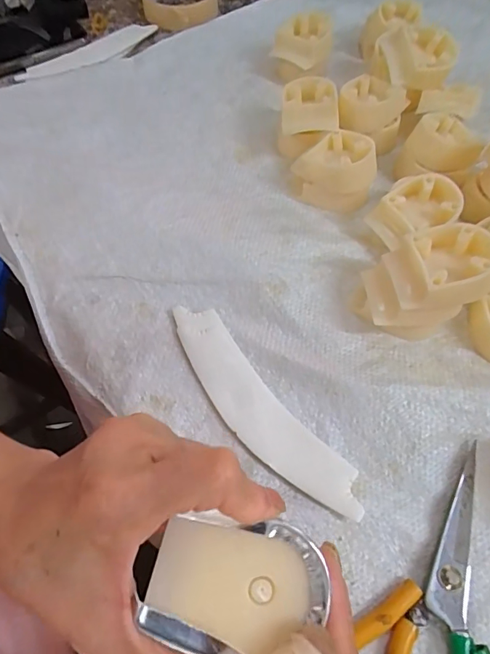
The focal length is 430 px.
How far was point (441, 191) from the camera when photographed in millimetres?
320

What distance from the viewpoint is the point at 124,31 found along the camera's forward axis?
0.473 m

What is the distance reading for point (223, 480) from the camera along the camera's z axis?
141mm

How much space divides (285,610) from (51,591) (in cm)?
8.4

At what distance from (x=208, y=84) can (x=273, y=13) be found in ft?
0.469

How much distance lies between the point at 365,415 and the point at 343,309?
0.078 m

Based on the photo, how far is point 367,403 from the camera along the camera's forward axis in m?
0.273

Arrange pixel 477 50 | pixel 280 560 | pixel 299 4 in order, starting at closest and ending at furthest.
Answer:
pixel 280 560
pixel 477 50
pixel 299 4

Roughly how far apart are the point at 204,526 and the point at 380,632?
126 millimetres

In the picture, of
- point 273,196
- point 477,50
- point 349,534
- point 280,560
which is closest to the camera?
point 280,560

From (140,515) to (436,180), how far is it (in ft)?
0.985

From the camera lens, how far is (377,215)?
0.323 m

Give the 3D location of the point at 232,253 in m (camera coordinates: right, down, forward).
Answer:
(-0.009, -0.055, 0.319)

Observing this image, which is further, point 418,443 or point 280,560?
point 418,443

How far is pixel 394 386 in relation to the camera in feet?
0.901

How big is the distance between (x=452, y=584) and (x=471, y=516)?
3.8 cm

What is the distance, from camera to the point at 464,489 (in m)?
0.245

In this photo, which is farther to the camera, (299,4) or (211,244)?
(299,4)

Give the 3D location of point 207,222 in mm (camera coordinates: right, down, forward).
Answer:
(-29, -81, 333)

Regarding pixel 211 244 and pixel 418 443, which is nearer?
pixel 418 443

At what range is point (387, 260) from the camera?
0.285 meters

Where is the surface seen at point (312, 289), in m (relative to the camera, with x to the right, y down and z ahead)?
(0.049, -0.027, 0.313)

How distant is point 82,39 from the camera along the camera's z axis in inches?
17.74
